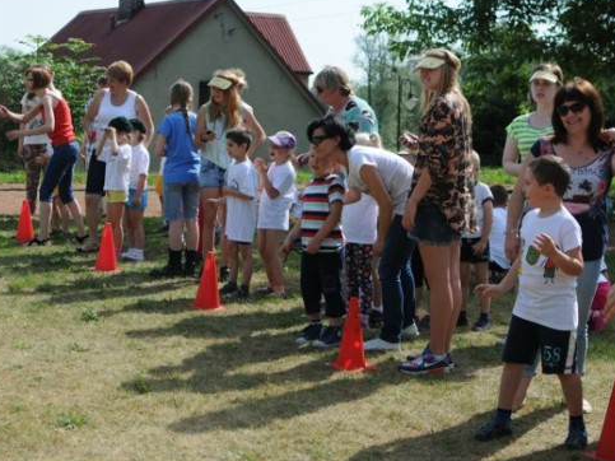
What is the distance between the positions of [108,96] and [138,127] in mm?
534

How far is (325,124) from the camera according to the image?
7458 millimetres

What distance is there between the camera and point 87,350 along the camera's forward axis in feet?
25.1

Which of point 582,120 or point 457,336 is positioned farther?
point 457,336

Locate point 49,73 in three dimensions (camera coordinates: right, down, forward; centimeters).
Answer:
(-329, -200, 1255)

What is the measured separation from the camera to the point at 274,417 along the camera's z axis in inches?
244

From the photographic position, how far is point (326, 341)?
8050 mm

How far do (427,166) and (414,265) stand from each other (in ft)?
7.58

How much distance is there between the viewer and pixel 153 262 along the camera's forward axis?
11.9 metres

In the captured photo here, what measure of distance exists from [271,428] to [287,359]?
1.68 metres

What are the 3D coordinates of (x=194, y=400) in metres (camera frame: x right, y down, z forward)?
(-0.74, 1.11, 6.47)

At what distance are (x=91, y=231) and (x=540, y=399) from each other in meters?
6.93

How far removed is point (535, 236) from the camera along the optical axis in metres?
5.65

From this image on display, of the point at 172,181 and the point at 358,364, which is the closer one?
the point at 358,364

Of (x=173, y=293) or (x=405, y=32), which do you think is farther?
(x=405, y=32)

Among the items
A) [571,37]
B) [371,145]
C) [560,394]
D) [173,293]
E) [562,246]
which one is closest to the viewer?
[562,246]

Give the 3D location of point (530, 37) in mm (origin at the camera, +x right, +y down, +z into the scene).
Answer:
(4119, -3570, 18594)

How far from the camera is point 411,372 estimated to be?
23.8ft

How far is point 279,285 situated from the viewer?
32.8 ft

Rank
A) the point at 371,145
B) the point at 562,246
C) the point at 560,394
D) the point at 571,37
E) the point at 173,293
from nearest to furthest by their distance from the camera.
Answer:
the point at 562,246 → the point at 560,394 → the point at 371,145 → the point at 173,293 → the point at 571,37

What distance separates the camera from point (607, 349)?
330 inches

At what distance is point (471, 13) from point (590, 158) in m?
13.0

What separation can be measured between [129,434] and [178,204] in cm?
523
